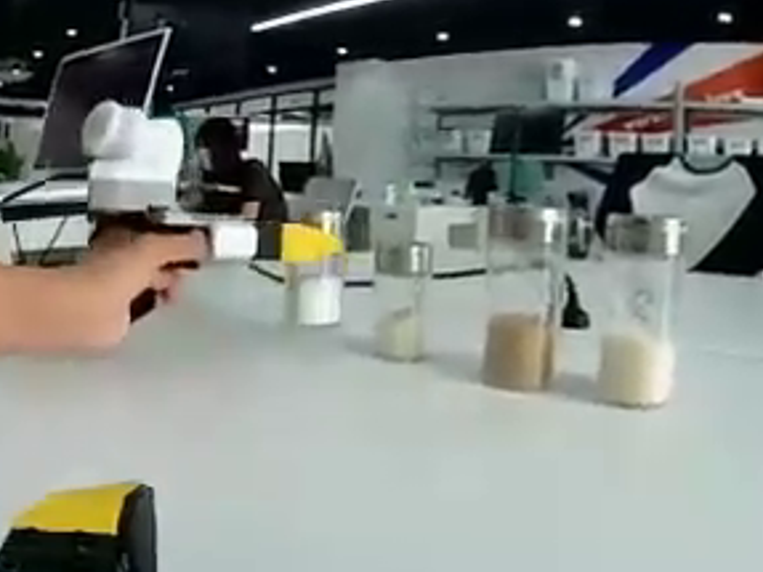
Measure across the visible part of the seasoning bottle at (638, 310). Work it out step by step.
Physical size ≈ 4.2 cm
Edge pixels: (607, 309), (674, 313)
Apparent size = √((674 − 607)² + (313 − 309)²) = 67 px
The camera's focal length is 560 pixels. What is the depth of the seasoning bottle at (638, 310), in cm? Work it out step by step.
Distance from the camera = focal length × physical size / apparent size = 560 × 4.2 / 67 = 35.1 cm
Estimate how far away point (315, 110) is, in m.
5.635
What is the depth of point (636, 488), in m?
0.235
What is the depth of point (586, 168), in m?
5.281
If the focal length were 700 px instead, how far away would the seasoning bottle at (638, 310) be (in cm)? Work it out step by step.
Distance from the camera = focal length × physical size / apparent size = 700 × 4.2 / 67 = 43.9 cm
